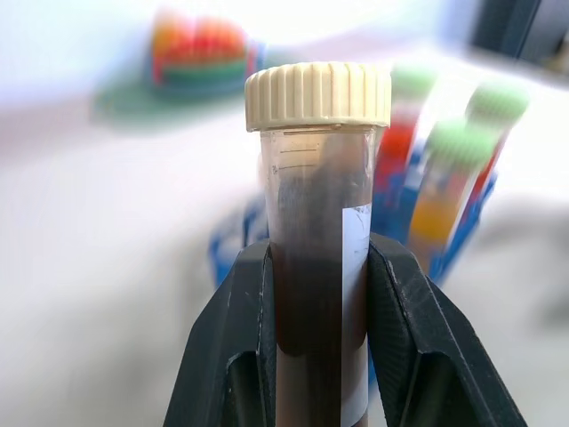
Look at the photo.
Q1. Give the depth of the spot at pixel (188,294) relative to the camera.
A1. approximately 254 millimetres

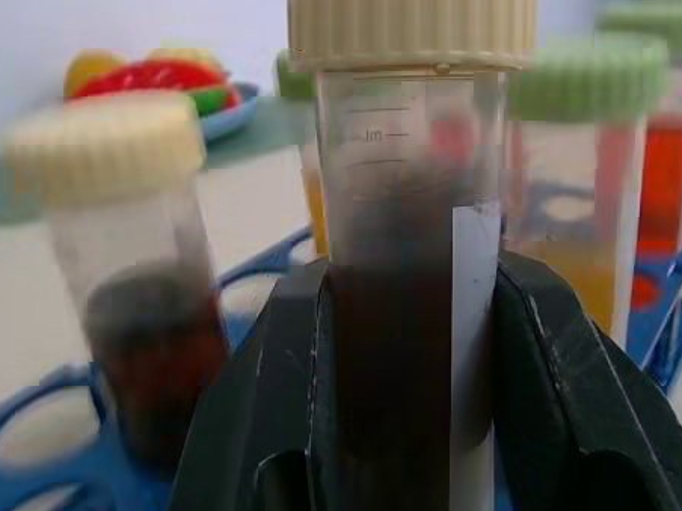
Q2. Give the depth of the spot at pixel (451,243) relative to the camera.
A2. approximately 75 millimetres

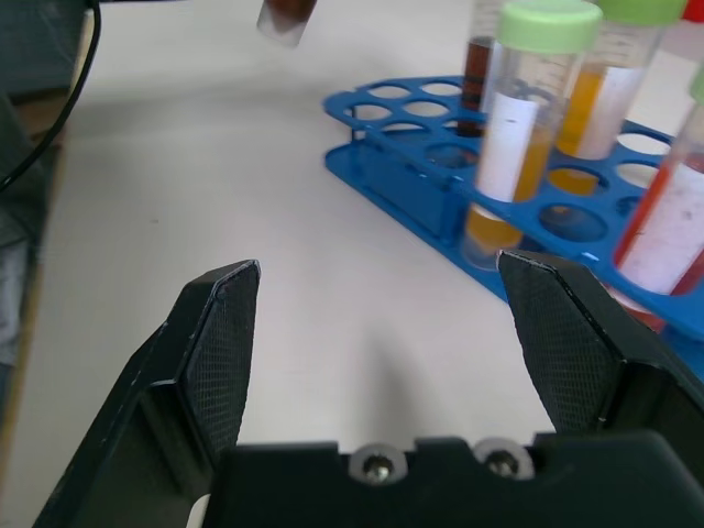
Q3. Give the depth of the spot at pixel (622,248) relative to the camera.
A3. approximately 161 millimetres

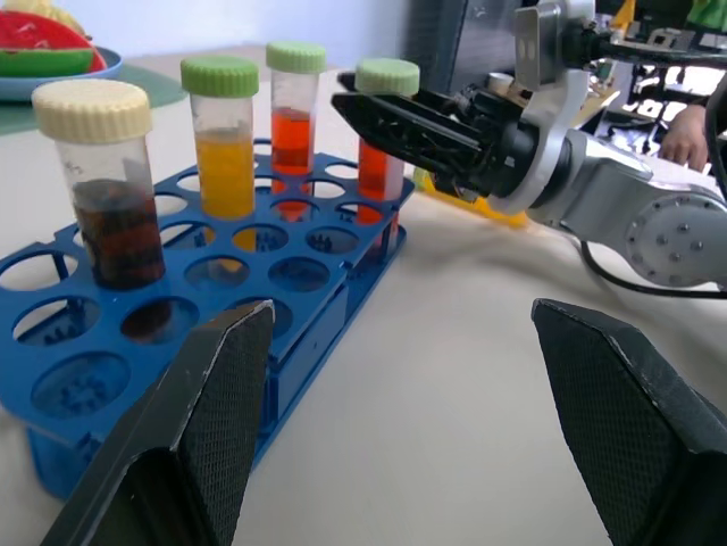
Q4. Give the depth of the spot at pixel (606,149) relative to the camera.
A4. approximately 267 millimetres

